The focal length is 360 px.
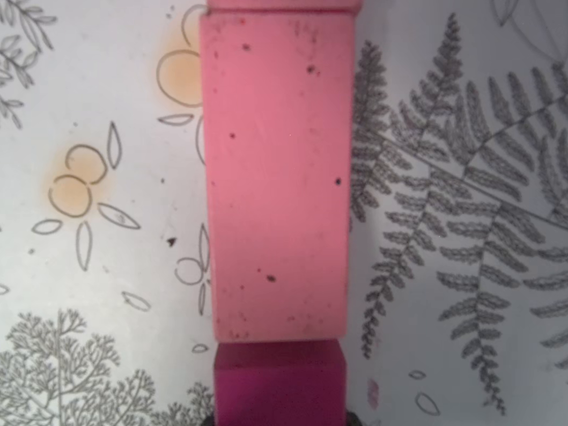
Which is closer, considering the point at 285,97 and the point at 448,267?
the point at 285,97

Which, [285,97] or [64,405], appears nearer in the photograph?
[285,97]

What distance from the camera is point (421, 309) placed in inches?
3.73

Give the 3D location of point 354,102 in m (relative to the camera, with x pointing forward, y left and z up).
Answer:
(0.085, -0.016, 0.023)

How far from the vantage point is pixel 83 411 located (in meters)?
0.09

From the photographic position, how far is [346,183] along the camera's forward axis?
2.83 inches

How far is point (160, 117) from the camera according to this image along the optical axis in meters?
0.08

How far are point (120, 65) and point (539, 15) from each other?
0.10 m

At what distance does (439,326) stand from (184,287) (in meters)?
0.07

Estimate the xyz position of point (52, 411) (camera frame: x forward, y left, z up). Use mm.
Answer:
(92, 61, -49)

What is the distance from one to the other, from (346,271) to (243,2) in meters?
0.05

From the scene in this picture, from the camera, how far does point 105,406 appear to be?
93 millimetres

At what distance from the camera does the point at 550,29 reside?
0.09m

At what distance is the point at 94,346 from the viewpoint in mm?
90

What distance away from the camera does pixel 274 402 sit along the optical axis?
78mm
